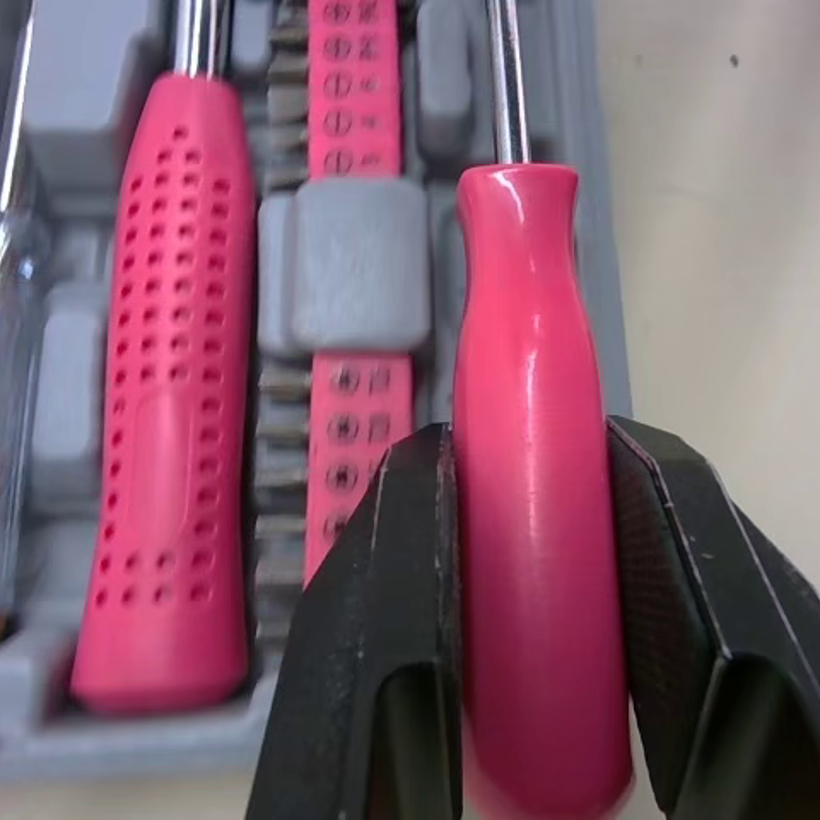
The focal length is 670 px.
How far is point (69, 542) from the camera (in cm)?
10.1
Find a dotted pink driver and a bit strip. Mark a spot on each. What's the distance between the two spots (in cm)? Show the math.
Dotted pink driver: at (166, 376), depth ≈ 10.0 cm
Bit strip: at (354, 400), depth ≈ 10.2 cm
Offset across the image ≈ 2.8 cm
Depth offset = 10.2 − 10.0 = 0.2 cm
Distance = √(offset across the image² + depth offset²) = √(2.8² + 0.2²) = 2.8 cm
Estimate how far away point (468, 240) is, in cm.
10.2
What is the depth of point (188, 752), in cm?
9.1
